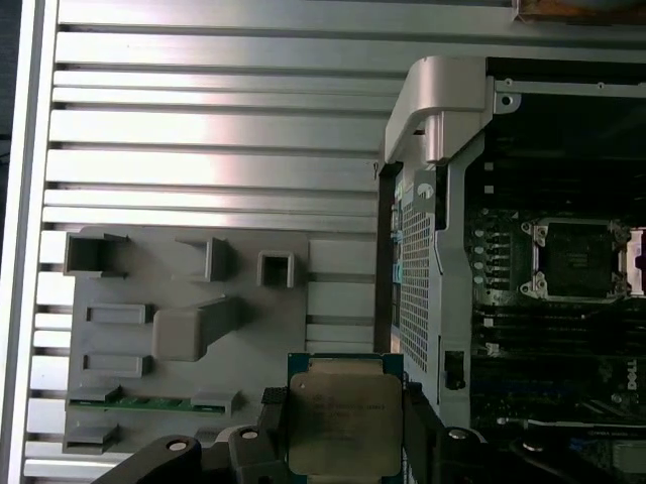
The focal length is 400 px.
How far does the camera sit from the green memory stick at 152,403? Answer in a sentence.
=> I'd say 34.4 centimetres.
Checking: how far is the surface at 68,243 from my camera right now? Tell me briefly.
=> Maybe 33.0 centimetres.
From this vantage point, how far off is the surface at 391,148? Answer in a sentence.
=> It's roughly 29.2 centimetres from the lens.
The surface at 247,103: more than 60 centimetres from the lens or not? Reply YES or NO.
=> NO
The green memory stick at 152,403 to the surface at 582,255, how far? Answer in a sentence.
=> The distance is about 39.5 centimetres.
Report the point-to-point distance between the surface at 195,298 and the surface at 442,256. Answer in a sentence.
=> My estimate is 23.8 centimetres.
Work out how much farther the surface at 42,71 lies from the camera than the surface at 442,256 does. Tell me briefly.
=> By about 17.3 centimetres.
